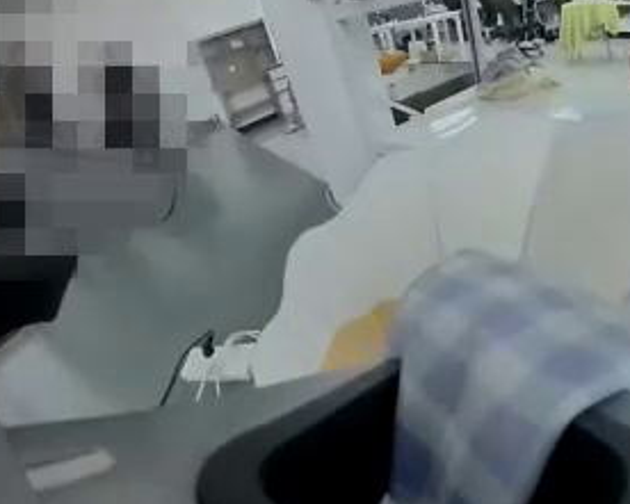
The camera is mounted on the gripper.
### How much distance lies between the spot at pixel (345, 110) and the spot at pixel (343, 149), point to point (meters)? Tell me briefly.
Somewhere around 0.15 m.

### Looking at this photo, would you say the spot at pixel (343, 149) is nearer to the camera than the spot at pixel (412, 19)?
Yep

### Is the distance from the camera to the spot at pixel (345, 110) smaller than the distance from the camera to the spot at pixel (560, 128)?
Nope

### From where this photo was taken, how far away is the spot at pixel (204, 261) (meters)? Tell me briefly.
Estimated at 1.53 m.

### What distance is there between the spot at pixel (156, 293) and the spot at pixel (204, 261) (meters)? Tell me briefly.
Straight line: 0.23 m.

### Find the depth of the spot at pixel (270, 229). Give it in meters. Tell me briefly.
Looks like 1.53 m.

